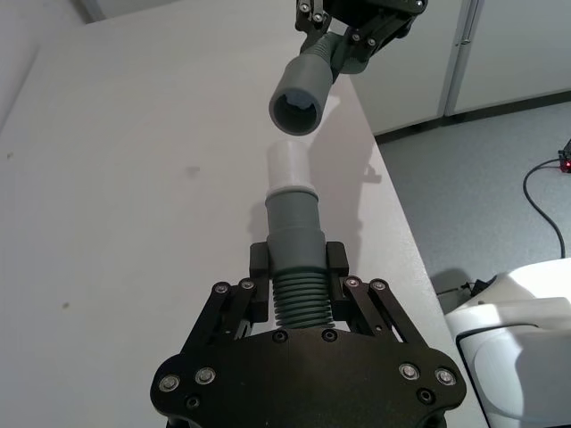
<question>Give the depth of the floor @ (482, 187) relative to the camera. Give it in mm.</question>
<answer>1158 mm.</answer>
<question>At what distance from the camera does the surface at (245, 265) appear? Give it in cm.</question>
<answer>30.7 cm.</answer>
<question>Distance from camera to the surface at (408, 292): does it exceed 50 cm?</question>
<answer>No.</answer>
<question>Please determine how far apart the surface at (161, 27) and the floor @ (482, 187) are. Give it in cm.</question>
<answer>105.6 cm.</answer>
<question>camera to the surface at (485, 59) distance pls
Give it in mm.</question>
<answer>1095 mm.</answer>
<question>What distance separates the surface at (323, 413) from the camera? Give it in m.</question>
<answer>0.096 m.</answer>
